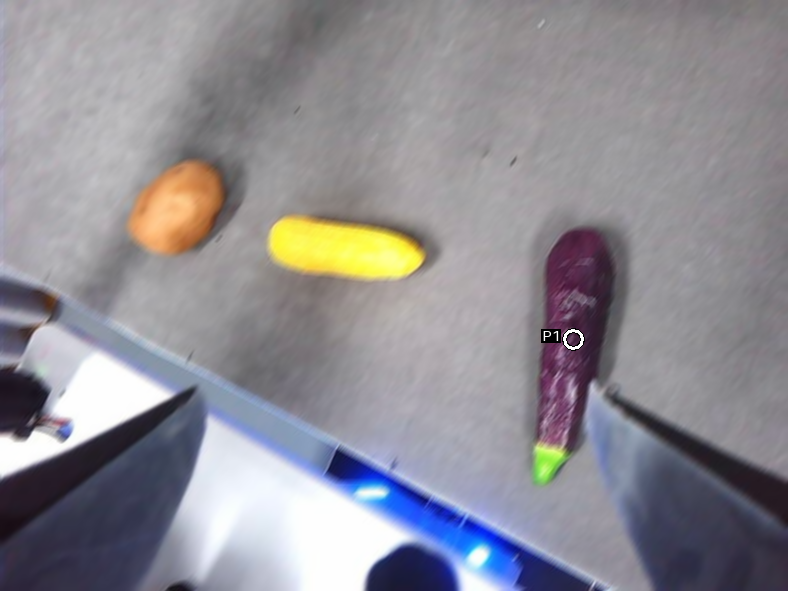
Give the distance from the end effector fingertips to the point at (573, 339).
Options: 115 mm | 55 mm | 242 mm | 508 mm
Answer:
242 mm
